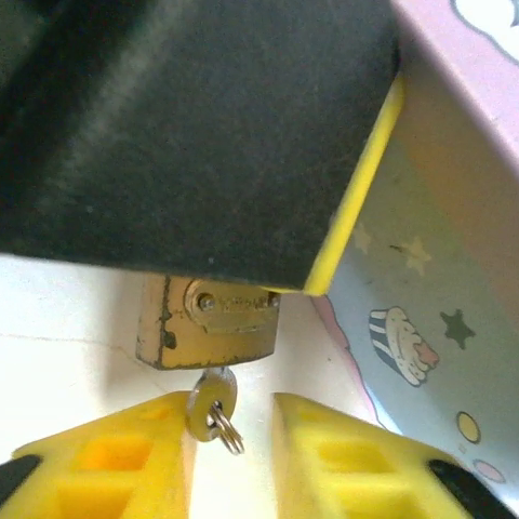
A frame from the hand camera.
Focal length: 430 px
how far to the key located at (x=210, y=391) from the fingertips 0.014 meters
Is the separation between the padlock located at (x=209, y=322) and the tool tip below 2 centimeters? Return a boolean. False
